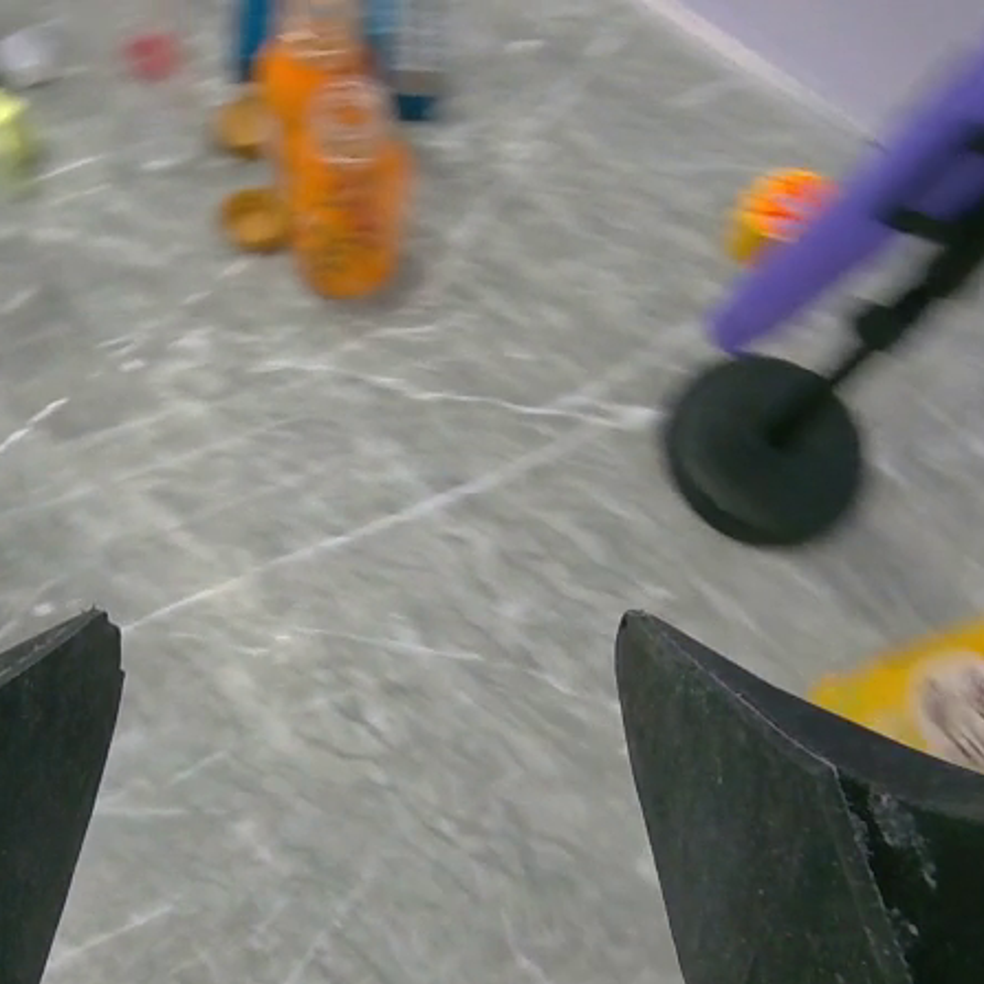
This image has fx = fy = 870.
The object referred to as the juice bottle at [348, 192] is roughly 11.3 cm long.
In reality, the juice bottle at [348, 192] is 6.1 cm wide.
